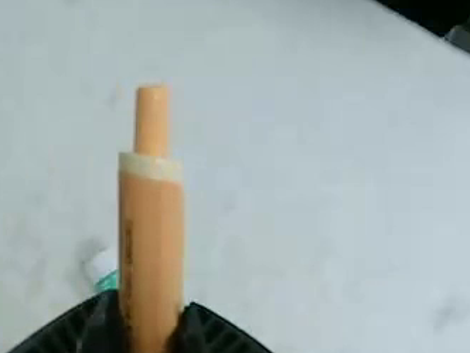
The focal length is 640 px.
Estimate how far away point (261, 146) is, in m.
0.454
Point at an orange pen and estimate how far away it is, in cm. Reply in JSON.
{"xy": [149, 298], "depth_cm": 13.1}
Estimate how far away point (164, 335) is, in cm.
13.4
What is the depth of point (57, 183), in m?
0.401
